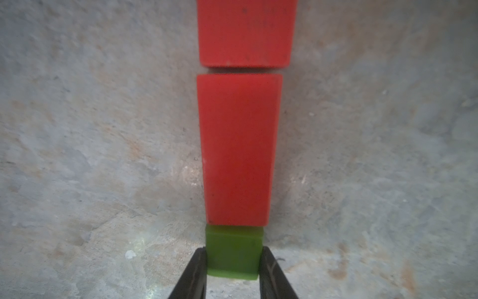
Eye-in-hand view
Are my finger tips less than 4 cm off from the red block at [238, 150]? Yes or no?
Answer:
no
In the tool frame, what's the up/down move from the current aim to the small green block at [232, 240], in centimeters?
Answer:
up by 1.4 cm
